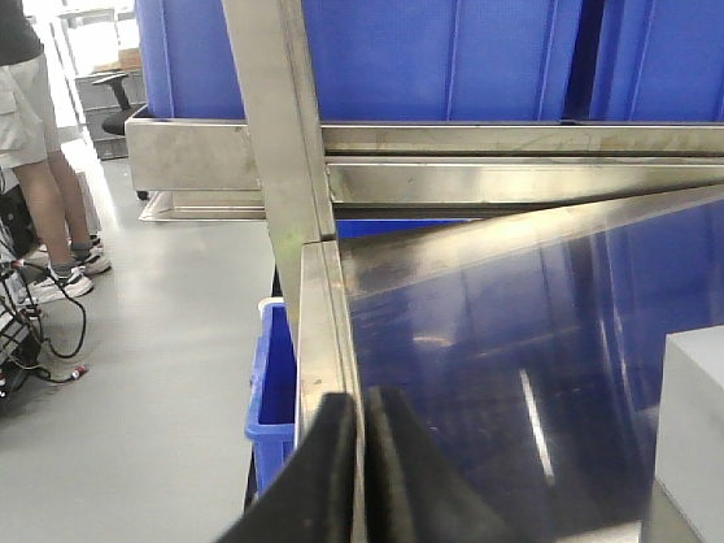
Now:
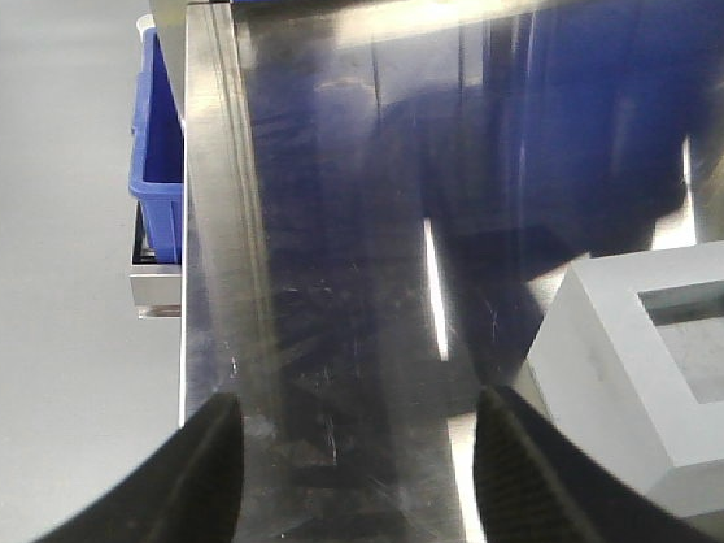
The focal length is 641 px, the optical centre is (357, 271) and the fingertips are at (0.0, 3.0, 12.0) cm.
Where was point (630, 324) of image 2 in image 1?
out of view
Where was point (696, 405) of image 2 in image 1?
out of view
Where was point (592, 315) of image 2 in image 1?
[701, 375]
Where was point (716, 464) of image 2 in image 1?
out of view
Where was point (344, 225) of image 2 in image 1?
[441, 379]
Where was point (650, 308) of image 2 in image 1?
out of view
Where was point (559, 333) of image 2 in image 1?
[676, 417]
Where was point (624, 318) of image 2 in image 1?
out of view
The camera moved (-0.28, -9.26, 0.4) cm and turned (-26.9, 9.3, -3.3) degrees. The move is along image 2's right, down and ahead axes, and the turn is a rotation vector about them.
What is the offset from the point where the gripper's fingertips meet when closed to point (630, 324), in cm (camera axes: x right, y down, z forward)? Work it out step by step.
Same point in image 1: out of view, so can't triangulate
Estimated depth ≈ 24.7 cm
Right of the camera = (x - centre x) · depth / focal length = (630 - 357) · 24.7 / 641 = 10.5 cm
Down from the camera = (y - centre y) · depth / focal length = (324 - 271) · 24.7 / 641 = 2.0 cm
From the fingertips = (right, down, depth) - fingertips = (10.5, 2.0, 24.7) - (0.0, 3.0, 12.0) = (10.5, -1.0, 12.7) cm
Between the fingers? no
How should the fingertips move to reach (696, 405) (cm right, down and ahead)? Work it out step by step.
Same point in image 1: out of view, so can't triangulate
Estimated depth ≈ 22.6 cm
Right of the camera ≈ 11.8 cm
Down from the camera ≈ 4.7 cm
From the fingertips = (right, down, depth) - fingertips = (11.8, 4.7, 22.6) - (0.0, 3.0, 12.0) = (11.8, 1.7, 10.6) cm
Between the fingers? no
